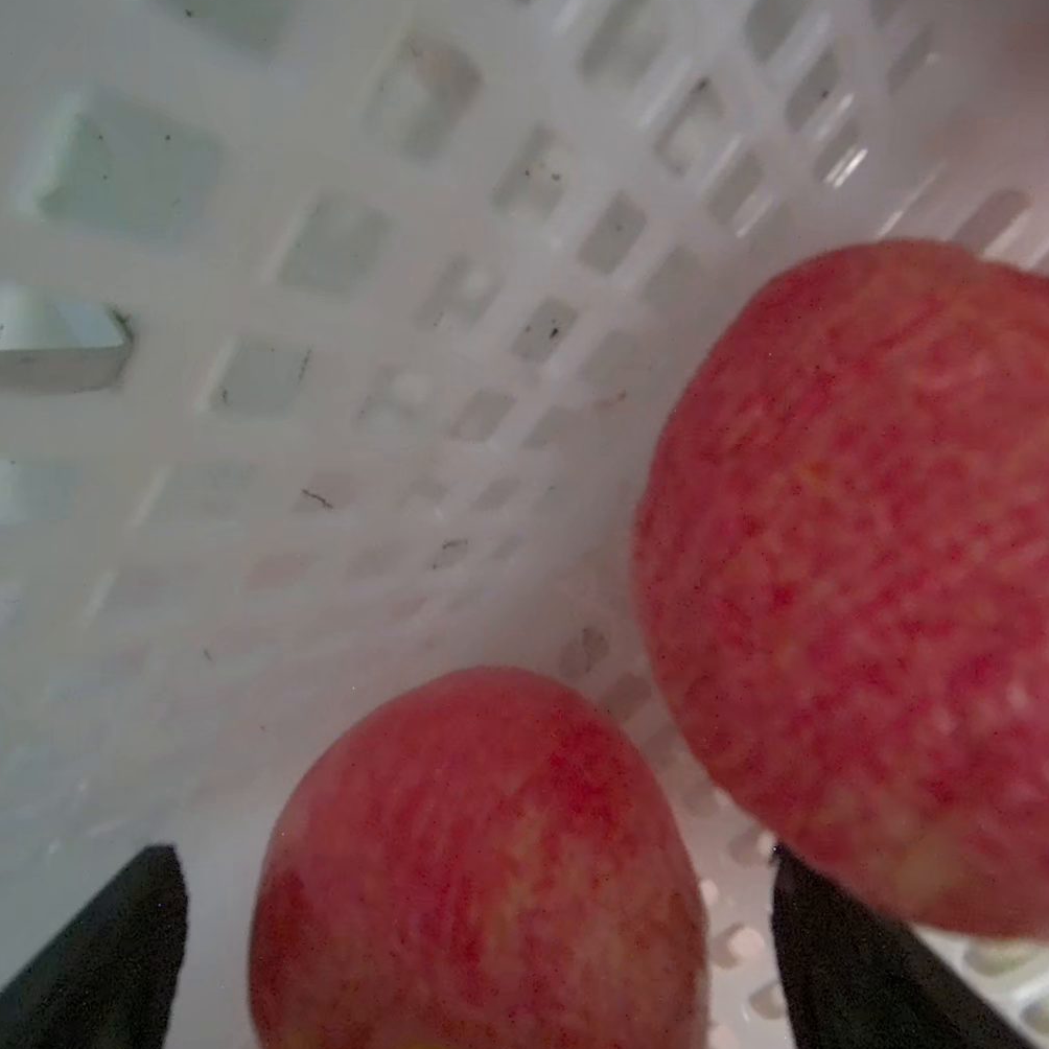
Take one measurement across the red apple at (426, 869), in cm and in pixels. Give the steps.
Real span ≈ 5.3 cm
Edge pixels: (261, 869), (694, 869)
Span in the image = 694 - 261 = 433 px
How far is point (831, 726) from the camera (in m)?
0.054
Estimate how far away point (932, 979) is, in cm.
6.4
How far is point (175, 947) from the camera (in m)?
0.094
